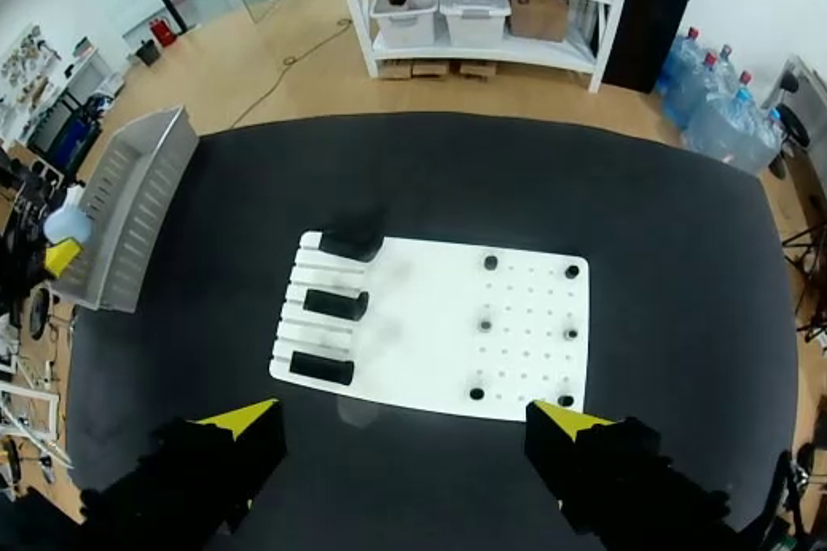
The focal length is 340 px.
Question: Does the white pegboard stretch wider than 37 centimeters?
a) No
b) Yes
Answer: a) No

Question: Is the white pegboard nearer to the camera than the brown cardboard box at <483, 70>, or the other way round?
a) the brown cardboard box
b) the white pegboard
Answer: b) the white pegboard

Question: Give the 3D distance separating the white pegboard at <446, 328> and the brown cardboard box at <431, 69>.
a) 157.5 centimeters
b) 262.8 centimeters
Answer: a) 157.5 centimeters

